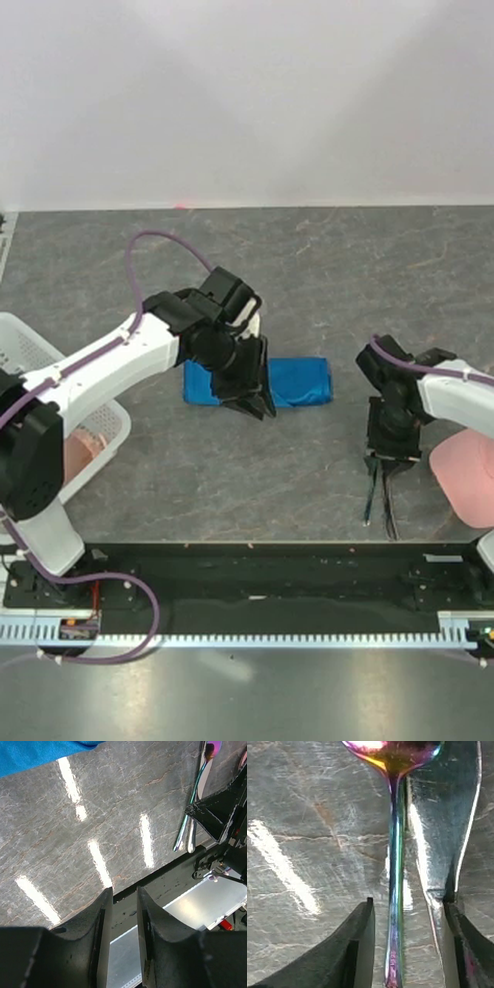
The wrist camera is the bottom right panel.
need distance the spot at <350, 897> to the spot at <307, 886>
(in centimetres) 1.7 cm
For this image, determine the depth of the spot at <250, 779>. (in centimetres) 12.1 cm
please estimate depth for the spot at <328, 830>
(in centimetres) 13.3 cm
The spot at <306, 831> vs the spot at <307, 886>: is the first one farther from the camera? no
